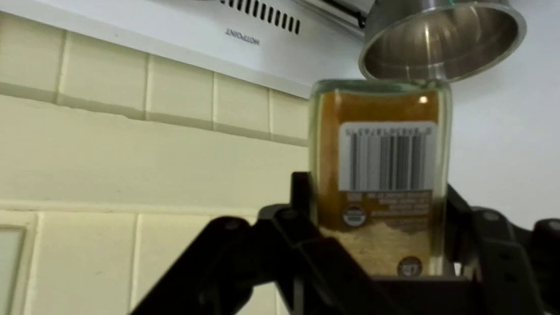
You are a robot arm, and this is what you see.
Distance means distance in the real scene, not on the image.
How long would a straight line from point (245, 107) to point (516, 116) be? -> 14.3 inches.
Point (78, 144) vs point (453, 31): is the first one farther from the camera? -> No.
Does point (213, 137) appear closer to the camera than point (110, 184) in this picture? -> No.
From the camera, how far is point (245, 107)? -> 19.5 inches.
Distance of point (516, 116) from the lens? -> 18.9 inches.
